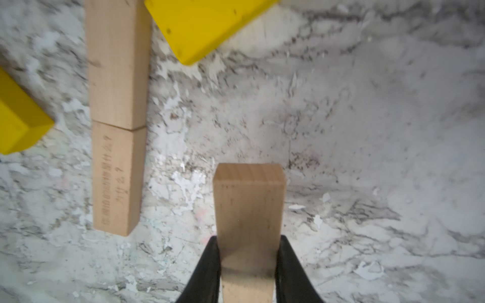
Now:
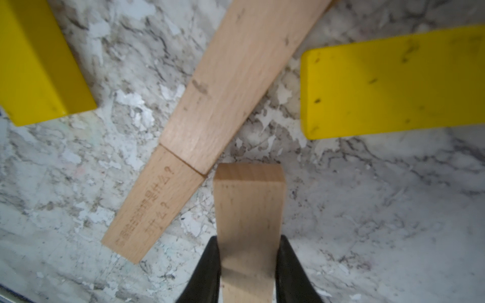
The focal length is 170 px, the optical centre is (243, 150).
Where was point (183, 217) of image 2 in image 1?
[150, 186]
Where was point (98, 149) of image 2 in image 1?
[69, 156]
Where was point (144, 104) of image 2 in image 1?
[82, 105]
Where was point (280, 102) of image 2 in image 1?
[165, 54]
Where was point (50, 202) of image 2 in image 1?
[56, 219]
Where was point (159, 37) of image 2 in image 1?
[69, 51]
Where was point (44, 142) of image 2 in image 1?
[33, 169]
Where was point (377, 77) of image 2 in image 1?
out of view
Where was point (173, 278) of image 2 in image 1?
[171, 249]
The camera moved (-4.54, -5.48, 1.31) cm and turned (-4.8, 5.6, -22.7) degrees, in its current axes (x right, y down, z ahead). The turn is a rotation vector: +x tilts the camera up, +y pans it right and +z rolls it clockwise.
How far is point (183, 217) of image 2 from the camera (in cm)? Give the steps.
Match in image 1: (150, 186)
Lens distortion: small
With the camera's turn undone = (150, 186) rotated by (4.8, -5.6, 22.7) degrees = (124, 129)
Shift in y = 129 - 217 = -88 px
Pixels from centre = 129 - 150 = -21 px
Depth = (focal length * move down - pixels from centre * move ahead) / shift = (170 * (-5.48) - (-21) * 1.31) / (-88) = (-931.6 - (-27.51)) / (-88) = -904.09 / (-88) = 10.3 cm
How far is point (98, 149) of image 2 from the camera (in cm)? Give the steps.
Match in image 1: (69, 156)
Lens distortion: small
With the camera's turn undone = (69, 156) rotated by (4.8, -5.6, 22.7) degrees = (44, 62)
Shift in y = 62 - 149 = -87 px
Pixels from centre = 62 - 150 = -88 px
Depth = (focal length * move down - pixels from centre * move ahead) / shift = (170 * (-5.48) - (-88) * 1.31) / (-87) = (-931.6 - (-115.28)) / (-87) = -816.32 / (-87) = 9.4 cm
